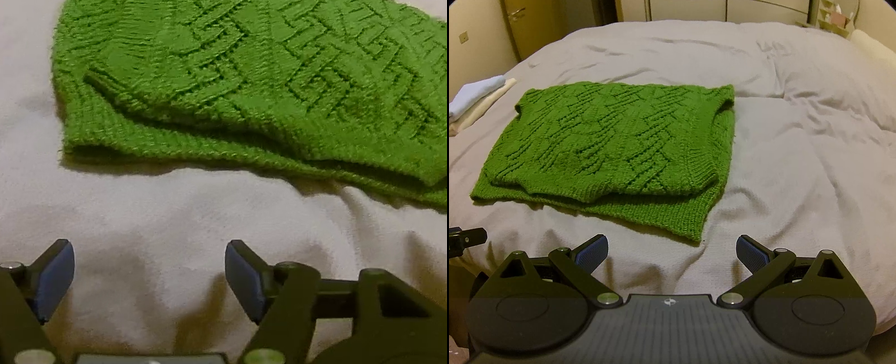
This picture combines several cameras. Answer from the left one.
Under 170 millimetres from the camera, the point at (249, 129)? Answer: no
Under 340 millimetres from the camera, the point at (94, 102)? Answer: yes
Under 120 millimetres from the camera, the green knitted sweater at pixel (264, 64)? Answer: no
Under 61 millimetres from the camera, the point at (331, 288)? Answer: no
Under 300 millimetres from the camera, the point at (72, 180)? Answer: yes
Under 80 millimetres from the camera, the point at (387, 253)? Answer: no
